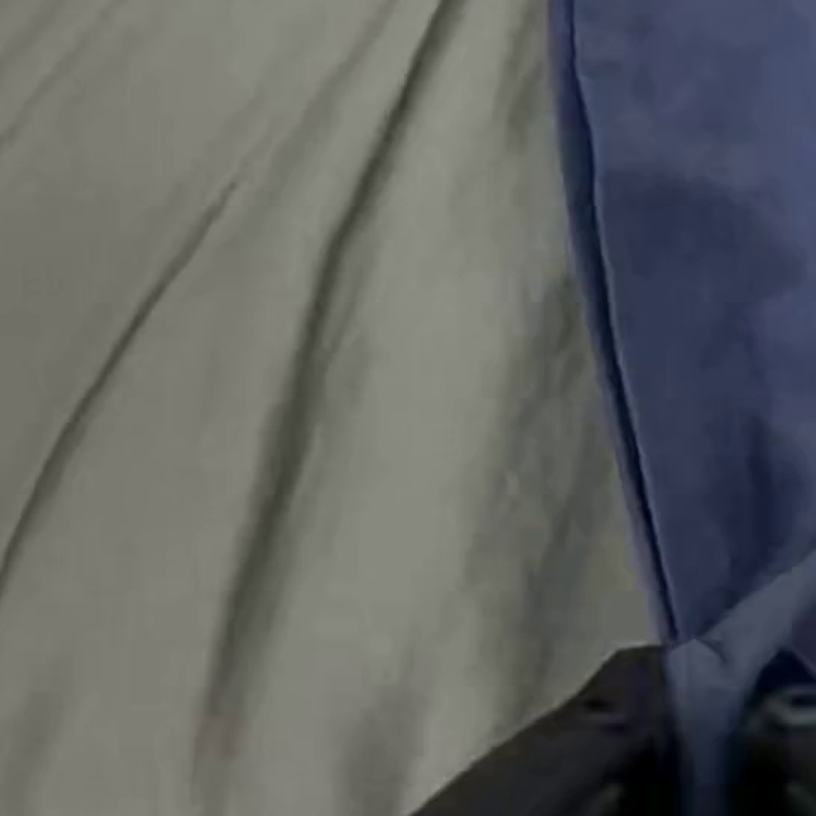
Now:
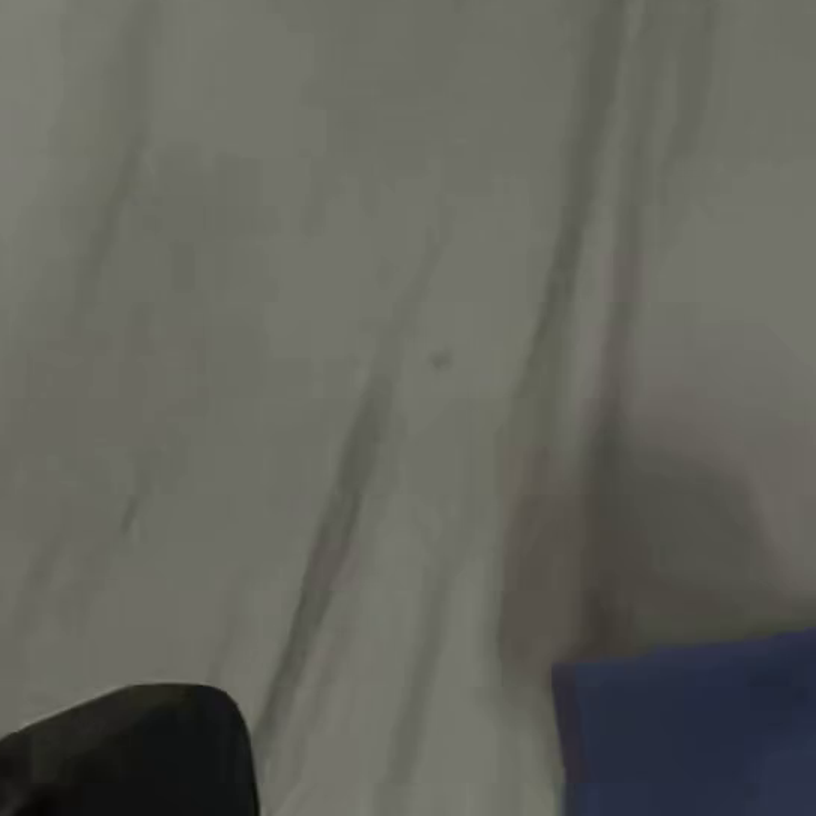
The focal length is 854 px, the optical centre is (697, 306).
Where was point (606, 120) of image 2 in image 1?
out of view
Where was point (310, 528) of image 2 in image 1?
out of view
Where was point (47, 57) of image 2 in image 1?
out of view
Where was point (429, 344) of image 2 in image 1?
out of view
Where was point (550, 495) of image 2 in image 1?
out of view
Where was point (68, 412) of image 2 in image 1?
out of view
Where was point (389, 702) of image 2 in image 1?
out of view
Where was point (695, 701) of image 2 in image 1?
out of view
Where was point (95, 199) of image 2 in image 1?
out of view
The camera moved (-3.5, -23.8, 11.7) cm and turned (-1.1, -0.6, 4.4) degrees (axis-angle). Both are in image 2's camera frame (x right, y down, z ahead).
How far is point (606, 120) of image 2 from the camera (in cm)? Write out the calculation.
In image 1: out of view, so can't triangulate
Depth: about 19.6 cm
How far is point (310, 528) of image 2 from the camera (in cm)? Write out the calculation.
In image 1: out of view, so can't triangulate
Depth: about 14.4 cm
